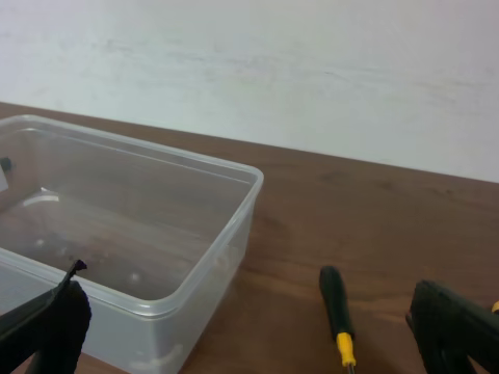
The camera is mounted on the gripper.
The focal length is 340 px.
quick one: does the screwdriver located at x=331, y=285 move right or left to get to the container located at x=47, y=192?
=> Left
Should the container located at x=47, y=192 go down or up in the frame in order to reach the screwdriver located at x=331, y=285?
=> Down
